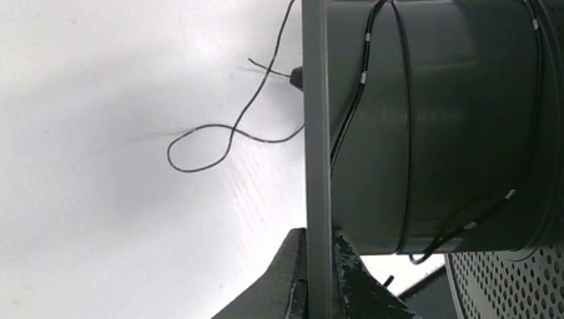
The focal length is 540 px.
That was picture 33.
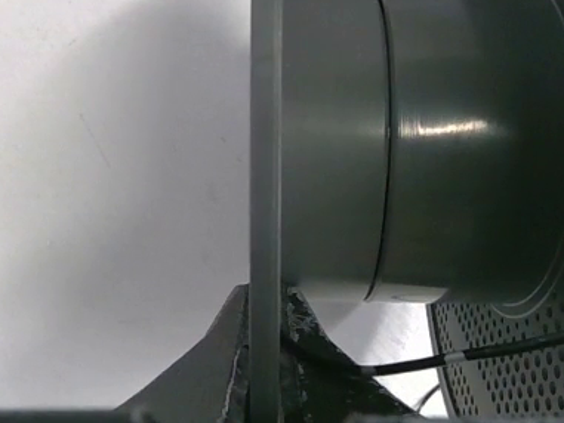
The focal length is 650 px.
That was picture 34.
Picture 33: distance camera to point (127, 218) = 40 centimeters
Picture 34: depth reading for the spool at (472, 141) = 15 centimeters
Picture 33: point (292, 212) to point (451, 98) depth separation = 30 centimeters
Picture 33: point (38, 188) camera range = 38 centimeters
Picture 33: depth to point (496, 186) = 14 centimeters
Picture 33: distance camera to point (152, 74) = 42 centimeters
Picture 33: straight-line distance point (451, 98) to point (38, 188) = 32 centimeters
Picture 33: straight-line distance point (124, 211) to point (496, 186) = 31 centimeters
